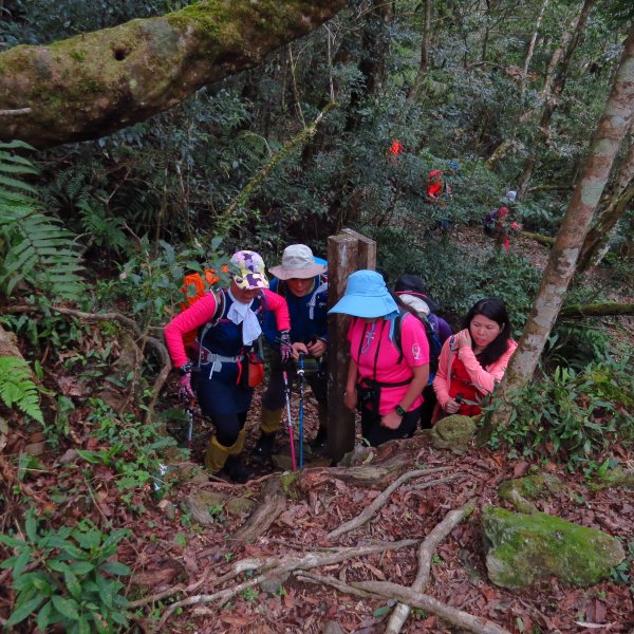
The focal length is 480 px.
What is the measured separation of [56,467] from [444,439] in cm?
277

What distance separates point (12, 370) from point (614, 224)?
991 cm

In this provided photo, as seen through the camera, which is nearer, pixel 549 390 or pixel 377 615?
pixel 377 615

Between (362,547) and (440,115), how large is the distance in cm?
850

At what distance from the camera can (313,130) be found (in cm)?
740

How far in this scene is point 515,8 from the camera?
14062 mm

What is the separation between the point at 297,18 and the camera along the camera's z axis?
539cm

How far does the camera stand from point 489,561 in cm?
281

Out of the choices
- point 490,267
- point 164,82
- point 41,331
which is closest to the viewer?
point 41,331

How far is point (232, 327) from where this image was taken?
14.9 ft

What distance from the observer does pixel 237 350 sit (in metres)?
4.70

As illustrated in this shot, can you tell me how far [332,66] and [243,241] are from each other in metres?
3.63

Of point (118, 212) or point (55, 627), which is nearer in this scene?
point (55, 627)

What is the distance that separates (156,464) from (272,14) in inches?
187

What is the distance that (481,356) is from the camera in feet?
13.7

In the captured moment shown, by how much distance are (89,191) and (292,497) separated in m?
4.50

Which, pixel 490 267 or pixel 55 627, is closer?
pixel 55 627

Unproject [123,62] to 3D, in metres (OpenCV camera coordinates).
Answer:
(-1.83, -2.39, 4.54)

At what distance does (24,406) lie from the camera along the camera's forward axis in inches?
112

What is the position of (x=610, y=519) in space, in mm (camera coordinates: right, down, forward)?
(1893, 1307, 3109)

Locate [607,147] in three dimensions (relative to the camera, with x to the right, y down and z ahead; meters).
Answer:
(1.81, -1.06, 3.01)

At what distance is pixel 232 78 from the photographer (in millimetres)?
7676

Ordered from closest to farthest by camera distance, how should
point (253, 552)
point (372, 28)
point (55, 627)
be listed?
point (55, 627)
point (253, 552)
point (372, 28)
